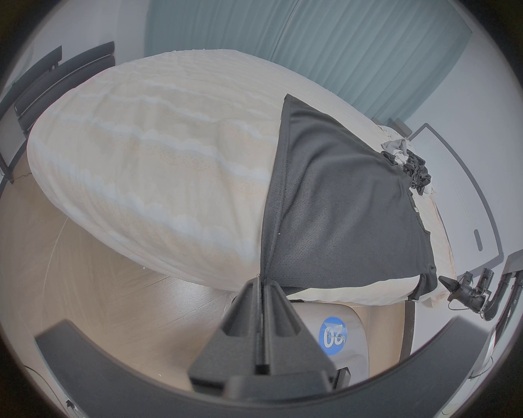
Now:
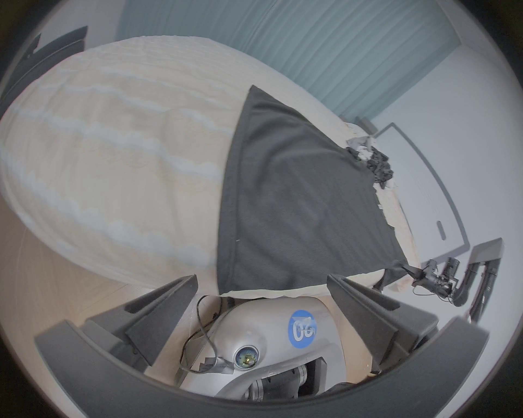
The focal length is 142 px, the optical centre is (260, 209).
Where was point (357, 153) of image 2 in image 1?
[393, 157]
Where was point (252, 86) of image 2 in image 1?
[287, 95]
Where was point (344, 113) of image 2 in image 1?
[376, 116]
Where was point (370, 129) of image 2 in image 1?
[404, 130]
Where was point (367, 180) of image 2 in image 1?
[404, 185]
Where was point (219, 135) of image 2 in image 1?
[266, 143]
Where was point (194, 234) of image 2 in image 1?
[250, 229]
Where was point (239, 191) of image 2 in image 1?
[288, 194]
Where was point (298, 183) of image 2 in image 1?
[339, 187]
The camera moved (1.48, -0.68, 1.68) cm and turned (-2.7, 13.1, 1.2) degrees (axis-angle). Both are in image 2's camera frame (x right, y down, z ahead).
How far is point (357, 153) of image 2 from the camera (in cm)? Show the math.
Match in image 1: (393, 157)
Lens distortion: too large to triangulate
Estimated depth ≈ 46.4 cm
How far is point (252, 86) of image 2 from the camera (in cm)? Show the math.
Match in image 1: (287, 95)
Lens distortion: too large to triangulate
Estimated depth ≈ 29.6 cm
